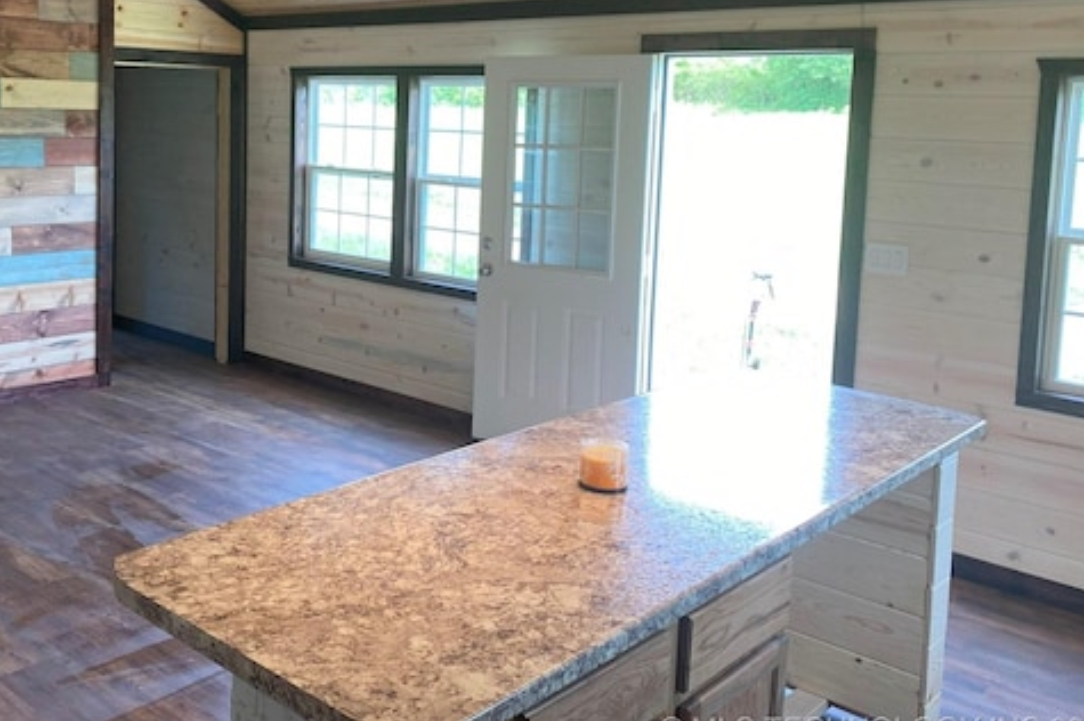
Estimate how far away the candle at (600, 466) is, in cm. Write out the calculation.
Endpoints: (602, 439), (602, 493)
Physical size ≈ 11.3 cm
Size in the image = 493 - 439 = 54 px
Focal length ≈ 1040 px
Depth = focal length · physical size / size in the image = 1040 · 11.3 / 54 = 217.6 cm
